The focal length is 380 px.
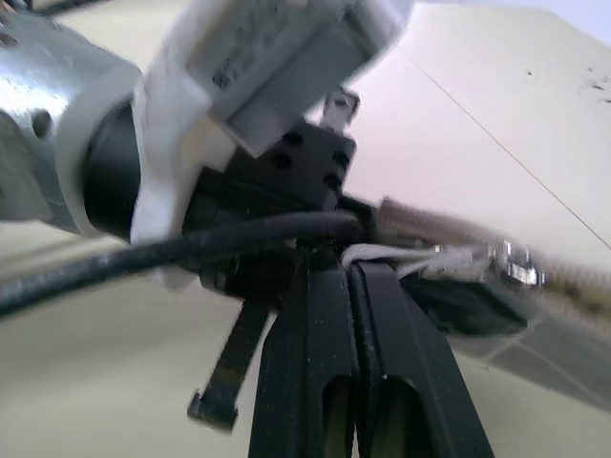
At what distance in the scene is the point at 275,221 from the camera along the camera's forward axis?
0.080 metres

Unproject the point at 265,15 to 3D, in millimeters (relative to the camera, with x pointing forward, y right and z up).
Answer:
(66, -6, 38)

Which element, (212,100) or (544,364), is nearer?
(212,100)

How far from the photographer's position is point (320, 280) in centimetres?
7.5

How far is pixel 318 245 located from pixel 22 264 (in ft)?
0.612

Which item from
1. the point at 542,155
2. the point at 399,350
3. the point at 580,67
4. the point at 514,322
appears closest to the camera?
the point at 399,350

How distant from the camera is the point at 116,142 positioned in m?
0.102

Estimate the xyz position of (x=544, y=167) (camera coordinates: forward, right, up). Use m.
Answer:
(0.323, 0.212, 0.054)

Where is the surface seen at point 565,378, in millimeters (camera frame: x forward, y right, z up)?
(123, 88, -49)

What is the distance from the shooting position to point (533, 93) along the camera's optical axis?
0.423 meters

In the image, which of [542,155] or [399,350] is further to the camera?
[542,155]

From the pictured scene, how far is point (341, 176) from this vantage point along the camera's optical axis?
11.2 centimetres

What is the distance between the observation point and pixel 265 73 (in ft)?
0.240

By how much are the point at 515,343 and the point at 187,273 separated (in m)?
0.094

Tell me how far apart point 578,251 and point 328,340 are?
276mm

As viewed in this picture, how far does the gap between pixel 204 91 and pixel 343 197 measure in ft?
0.172

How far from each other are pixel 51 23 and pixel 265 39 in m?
0.084

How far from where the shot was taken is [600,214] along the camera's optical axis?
29.1cm

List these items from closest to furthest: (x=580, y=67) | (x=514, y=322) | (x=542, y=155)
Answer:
(x=514, y=322) < (x=542, y=155) < (x=580, y=67)

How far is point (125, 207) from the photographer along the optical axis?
0.343ft

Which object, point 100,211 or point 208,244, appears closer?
point 208,244

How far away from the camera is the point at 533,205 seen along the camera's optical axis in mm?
287
